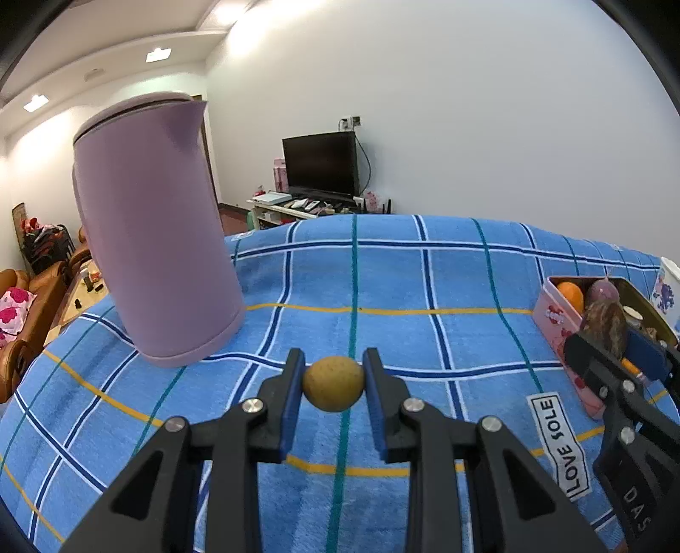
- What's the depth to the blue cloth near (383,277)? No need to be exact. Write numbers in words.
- Two hundred seventy millimetres.
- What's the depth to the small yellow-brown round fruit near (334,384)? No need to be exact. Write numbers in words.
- One hundred millimetres.
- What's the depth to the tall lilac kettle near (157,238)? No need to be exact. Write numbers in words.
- One hundred fifty-nine millimetres.
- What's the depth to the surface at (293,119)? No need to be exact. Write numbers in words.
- One thousand eight hundred ninety-seven millimetres.
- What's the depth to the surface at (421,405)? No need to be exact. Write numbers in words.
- Seventy-six millimetres.
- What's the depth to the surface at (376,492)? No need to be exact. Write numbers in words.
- One hundred twelve millimetres.
